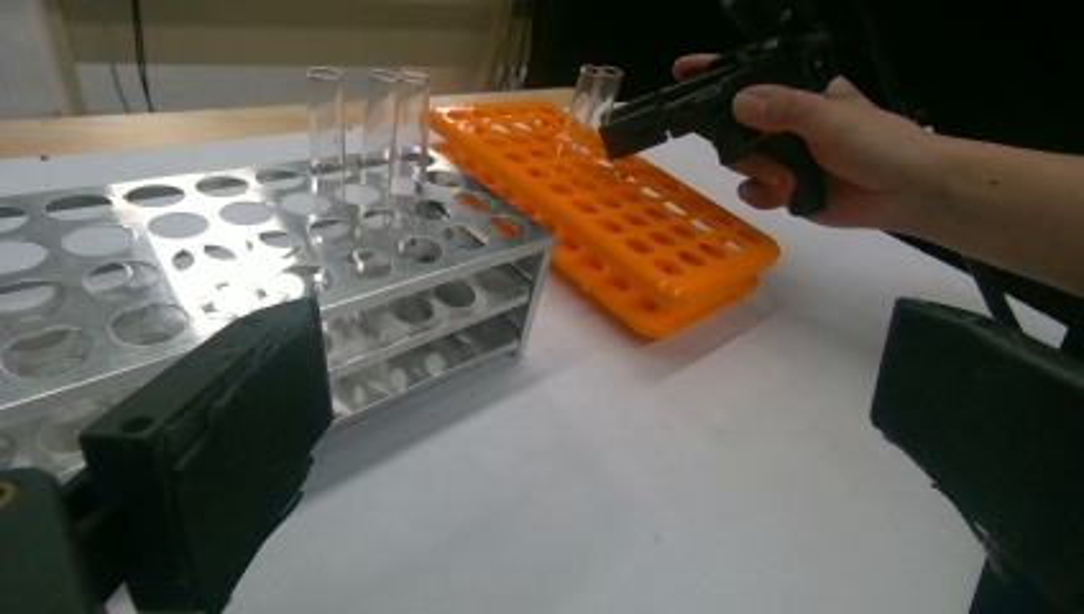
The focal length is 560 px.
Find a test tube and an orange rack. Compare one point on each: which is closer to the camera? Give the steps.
Test tube: pixel (325, 78), depth ≈ 22.9 cm
Orange rack: pixel (655, 249), depth ≈ 31.9 cm
Depths: 22.9 < 31.9
Answer: test tube
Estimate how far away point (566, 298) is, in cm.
34.5
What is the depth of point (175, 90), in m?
1.365
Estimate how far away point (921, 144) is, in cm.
31.3
